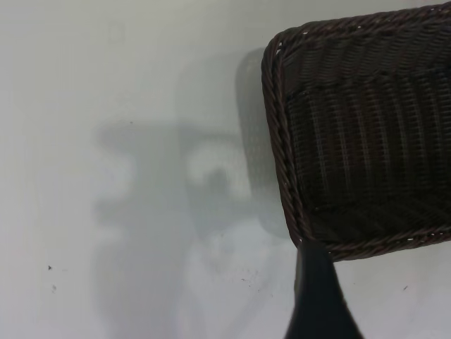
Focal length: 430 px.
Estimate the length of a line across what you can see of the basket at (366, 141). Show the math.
Real span ≈ 19.6 cm
Opposite edges: (352, 17), (386, 253)
Apparent span = √((386 - 352)² + (253 - 17)²) = 238 px
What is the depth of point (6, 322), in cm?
42.9
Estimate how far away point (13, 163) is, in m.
0.429
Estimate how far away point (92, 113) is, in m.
0.438
